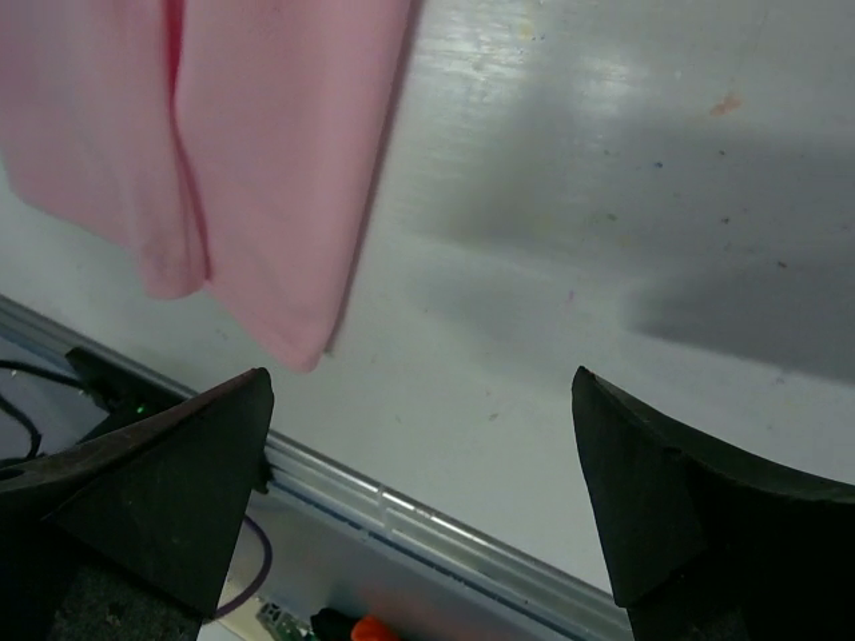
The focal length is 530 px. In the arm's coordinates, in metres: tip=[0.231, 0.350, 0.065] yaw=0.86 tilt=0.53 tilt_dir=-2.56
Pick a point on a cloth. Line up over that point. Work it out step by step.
Cloth: at (206, 132)
Going straight down, the gripper lands at: (490, 292)
Offset right in the image ≈ -0.118 m
Offset up in the image ≈ 0.034 m
Image right, in the arm's axes = (cos(yaw), sin(yaw)) = (cos(0.86), sin(0.86)) = (0.652, 0.758)
Image up, in the arm's axes = (-sin(yaw), cos(yaw)) = (-0.758, 0.652)
Move = offset right · image right + offset up · image up = -0.118 · (0.652, 0.758) + 0.034 · (-0.758, 0.652) = (-0.103, -0.067) m
Goal = tip + move = (0.231, 0.350) + (-0.103, -0.067) = (0.128, 0.283) m
Distance to move = √((-0.103)² + (-0.067)²) = 0.123 m
Lined up already (within 0.02 m)? 0.123 ≥ 0.02, so no
